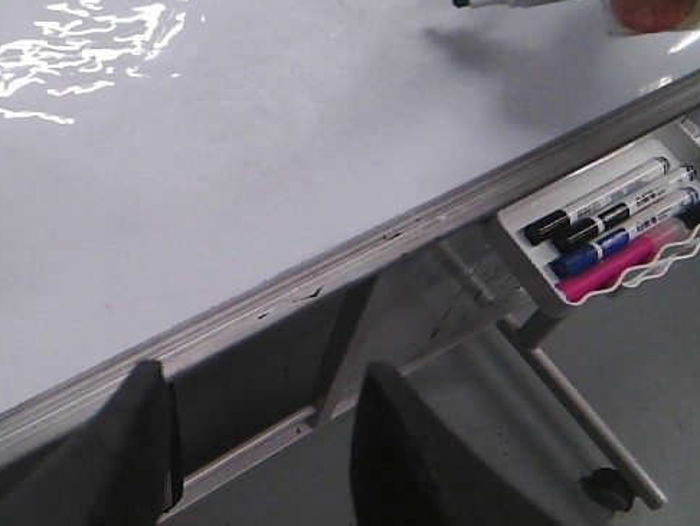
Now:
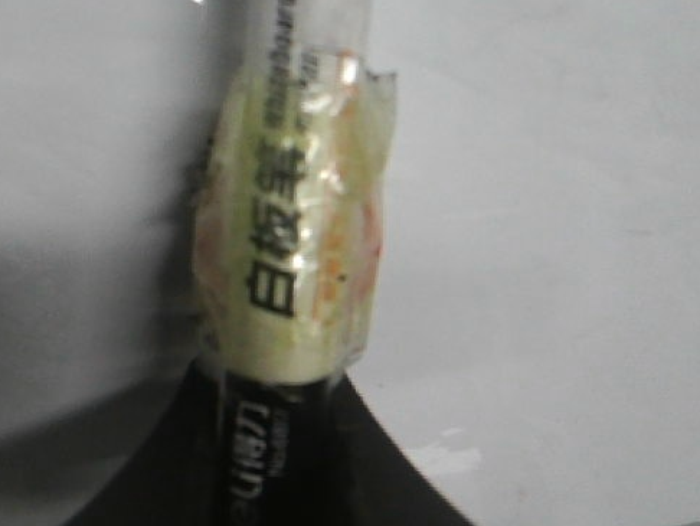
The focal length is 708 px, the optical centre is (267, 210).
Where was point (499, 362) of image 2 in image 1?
[56, 228]
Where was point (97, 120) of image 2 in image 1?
out of view
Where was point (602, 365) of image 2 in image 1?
[123, 214]
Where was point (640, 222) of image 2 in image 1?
[99, 130]
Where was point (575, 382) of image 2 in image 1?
[112, 228]
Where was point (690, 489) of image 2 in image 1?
[226, 275]
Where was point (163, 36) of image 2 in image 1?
out of view
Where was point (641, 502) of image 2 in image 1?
[199, 290]
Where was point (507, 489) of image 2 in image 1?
[105, 303]
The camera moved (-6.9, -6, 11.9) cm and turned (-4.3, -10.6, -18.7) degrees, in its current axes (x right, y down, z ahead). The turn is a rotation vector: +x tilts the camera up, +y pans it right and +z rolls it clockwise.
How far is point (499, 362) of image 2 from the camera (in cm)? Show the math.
In image 1: (56, 228)
Lens distortion: small
Without the rotation = (56, 228) rotated by (4.3, 10.6, 18.7) degrees = (204, 130)
Disparity in x = 204 − 499 = -295 px
Pixels from centre = 204 − 267 = -63 px
Depth = (focal length × move right − pixels from centre × move ahead) / disparity = (708 × (-6.9) − (-63) × 11.9) / (-295) = (-4885.2 − (-749.7)) / (-295) = -4135.5 / (-295) = 14.0 cm
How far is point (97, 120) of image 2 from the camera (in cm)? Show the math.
In image 1: out of view, so can't triangulate
Estimated depth ≈ 10.8 cm
